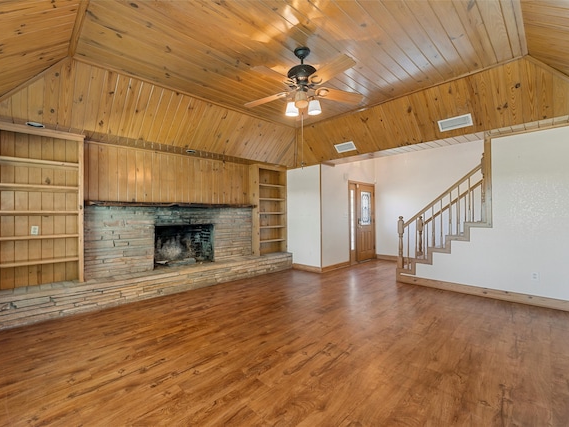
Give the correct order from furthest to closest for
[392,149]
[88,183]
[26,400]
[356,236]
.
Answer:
[356,236]
[392,149]
[88,183]
[26,400]

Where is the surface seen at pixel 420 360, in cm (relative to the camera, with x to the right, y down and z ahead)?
(120, 130, 250)

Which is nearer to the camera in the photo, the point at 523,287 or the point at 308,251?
the point at 523,287

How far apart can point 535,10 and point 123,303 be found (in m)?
5.57

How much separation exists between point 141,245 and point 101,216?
761 millimetres

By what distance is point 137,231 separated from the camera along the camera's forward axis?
454 cm

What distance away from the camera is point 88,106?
337cm

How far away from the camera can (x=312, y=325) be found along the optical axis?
325 centimetres

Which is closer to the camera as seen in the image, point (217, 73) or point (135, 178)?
point (217, 73)

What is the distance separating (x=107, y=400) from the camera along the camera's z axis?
192 cm

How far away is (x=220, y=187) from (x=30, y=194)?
9.73 ft

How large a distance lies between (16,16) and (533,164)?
5.90 metres

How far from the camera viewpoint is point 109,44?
8.82 ft

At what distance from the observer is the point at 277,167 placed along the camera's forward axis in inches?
254

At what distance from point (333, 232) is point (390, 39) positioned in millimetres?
4185

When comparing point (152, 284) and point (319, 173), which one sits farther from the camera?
point (319, 173)

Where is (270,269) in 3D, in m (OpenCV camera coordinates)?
(-0.32, 1.22, 6.04)

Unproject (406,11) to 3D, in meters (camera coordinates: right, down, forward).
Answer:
(1.05, -1.74, 2.42)

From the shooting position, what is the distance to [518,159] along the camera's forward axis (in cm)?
417

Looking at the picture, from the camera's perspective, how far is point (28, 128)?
132 inches

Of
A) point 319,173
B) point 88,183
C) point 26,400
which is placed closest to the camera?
point 26,400

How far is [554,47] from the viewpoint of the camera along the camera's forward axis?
2.77 m

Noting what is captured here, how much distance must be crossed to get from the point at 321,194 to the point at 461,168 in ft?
11.3
